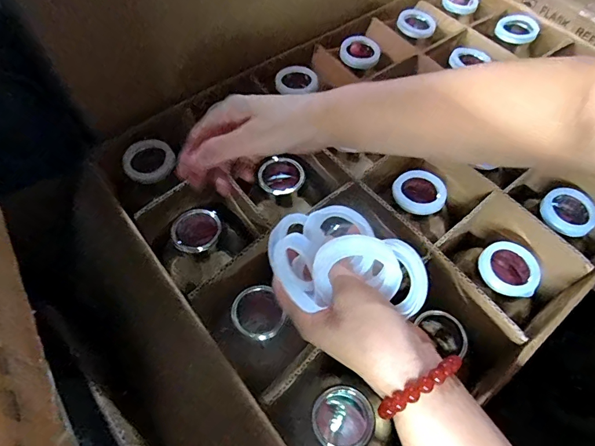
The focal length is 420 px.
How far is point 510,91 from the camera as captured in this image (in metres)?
0.316

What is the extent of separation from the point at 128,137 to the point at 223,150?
0.196 metres

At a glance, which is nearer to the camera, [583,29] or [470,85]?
[470,85]

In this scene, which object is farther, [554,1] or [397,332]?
[554,1]

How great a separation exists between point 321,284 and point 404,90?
0.552 feet

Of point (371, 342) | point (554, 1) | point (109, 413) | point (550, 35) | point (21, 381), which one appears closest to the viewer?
point (21, 381)

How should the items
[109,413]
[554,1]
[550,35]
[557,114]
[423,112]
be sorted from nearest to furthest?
[557,114] → [423,112] → [109,413] → [550,35] → [554,1]

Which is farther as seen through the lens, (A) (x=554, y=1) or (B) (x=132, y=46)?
(A) (x=554, y=1)

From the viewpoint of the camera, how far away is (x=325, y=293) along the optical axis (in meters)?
0.302

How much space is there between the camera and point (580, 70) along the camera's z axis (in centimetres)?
29.7

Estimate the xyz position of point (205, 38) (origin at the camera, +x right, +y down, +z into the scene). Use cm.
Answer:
(-11.5, -23.1, 53.2)

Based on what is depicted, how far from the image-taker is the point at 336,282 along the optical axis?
0.967 feet

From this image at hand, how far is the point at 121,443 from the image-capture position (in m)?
0.417

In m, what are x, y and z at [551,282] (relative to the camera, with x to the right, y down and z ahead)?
(0.282, 0.067, 0.464)

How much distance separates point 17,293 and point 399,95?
292 mm

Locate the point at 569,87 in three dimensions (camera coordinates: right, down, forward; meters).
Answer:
(0.195, -0.097, 0.299)

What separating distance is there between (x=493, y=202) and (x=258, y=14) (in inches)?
14.96

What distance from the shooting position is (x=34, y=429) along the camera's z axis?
0.174 metres

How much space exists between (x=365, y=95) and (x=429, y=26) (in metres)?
0.386

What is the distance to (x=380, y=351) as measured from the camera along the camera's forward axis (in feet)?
0.880

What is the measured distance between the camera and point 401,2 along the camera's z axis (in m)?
0.703

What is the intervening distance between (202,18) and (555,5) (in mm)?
603

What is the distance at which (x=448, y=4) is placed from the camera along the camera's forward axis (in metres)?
0.692
